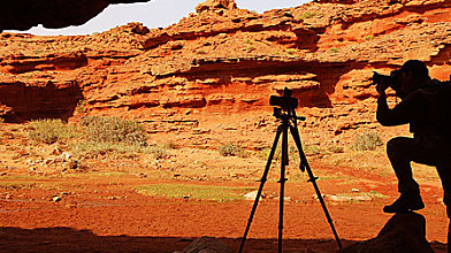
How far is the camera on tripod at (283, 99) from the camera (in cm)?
497.7
